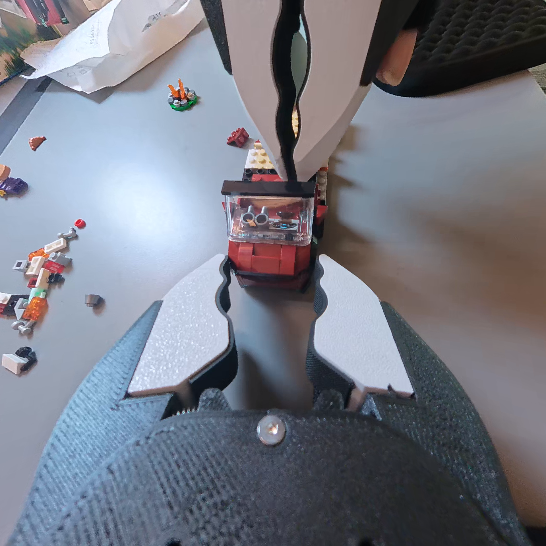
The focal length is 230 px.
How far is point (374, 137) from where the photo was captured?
0.205m

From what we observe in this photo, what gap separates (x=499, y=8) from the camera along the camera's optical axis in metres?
0.222

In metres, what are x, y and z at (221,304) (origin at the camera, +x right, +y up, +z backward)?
(-0.022, -0.014, -0.101)

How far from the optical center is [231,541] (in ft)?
0.120

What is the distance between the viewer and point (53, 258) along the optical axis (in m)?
0.183

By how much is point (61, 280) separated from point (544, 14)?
1.594ft

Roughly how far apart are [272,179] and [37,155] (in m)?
0.302

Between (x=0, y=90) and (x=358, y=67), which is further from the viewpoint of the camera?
(x=0, y=90)

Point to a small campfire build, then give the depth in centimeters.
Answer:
(182, 96), 25.5 centimeters

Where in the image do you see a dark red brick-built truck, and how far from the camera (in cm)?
(267, 257), 12.7 cm

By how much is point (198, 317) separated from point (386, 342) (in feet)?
0.215

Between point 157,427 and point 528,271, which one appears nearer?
point 157,427

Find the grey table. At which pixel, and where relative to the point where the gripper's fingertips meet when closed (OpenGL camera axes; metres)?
[133, 177], offset (-0.137, 0.085, -0.082)

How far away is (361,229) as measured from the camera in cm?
17.0

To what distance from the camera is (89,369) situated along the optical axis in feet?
0.503

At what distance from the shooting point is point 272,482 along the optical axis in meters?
0.043

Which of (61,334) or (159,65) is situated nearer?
(61,334)

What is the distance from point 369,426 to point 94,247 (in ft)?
0.764

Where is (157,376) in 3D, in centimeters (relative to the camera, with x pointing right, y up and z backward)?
(-3.2, -2.9, -6.4)

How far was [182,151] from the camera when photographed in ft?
0.760
